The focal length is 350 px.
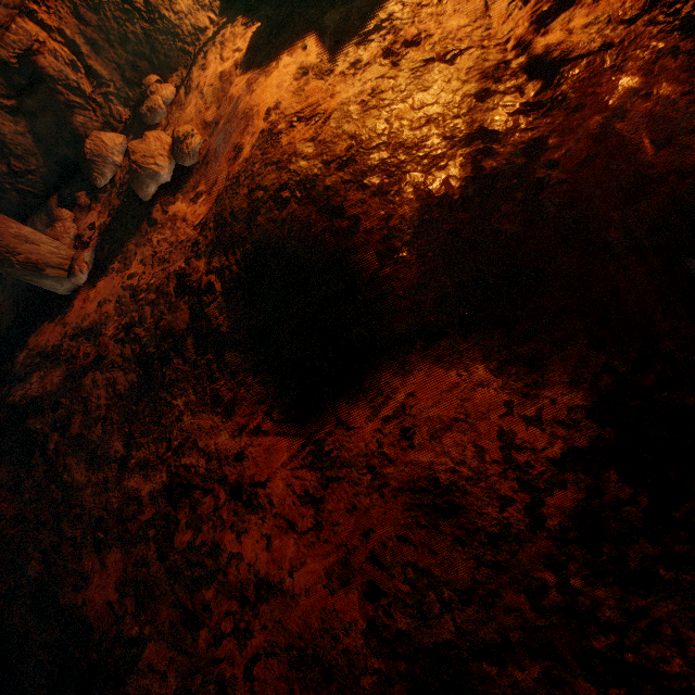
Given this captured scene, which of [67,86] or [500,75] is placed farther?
[67,86]

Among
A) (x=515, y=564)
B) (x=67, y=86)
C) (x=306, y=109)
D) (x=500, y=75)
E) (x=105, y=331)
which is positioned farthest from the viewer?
(x=67, y=86)

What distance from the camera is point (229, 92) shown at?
2.12 metres

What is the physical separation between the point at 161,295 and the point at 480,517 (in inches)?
78.8

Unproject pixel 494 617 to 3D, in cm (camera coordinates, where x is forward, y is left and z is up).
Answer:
(93, -39, -72)

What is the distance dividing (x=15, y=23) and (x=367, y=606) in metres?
3.41

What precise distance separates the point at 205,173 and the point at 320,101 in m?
1.00

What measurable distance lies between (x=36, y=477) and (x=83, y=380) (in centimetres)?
56

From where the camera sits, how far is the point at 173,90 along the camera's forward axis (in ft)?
8.36

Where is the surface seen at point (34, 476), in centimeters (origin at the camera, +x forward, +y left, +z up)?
(191, 172, -71)

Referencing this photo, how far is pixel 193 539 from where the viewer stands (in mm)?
1456

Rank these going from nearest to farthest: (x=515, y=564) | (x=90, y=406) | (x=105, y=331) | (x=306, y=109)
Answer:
(x=515, y=564)
(x=306, y=109)
(x=90, y=406)
(x=105, y=331)

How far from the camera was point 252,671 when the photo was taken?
120 cm

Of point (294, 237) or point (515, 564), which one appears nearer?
point (515, 564)

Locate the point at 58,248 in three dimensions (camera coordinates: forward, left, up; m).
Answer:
(2.44, 2.03, 0.70)

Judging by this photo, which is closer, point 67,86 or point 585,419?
point 585,419

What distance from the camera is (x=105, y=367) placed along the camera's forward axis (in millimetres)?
2113

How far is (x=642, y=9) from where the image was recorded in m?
1.08

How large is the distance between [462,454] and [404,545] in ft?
1.12

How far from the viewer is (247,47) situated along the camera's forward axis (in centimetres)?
217

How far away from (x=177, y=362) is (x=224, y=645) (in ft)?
4.12

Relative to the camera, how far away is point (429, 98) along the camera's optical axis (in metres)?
1.35

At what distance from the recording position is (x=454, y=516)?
1032 mm
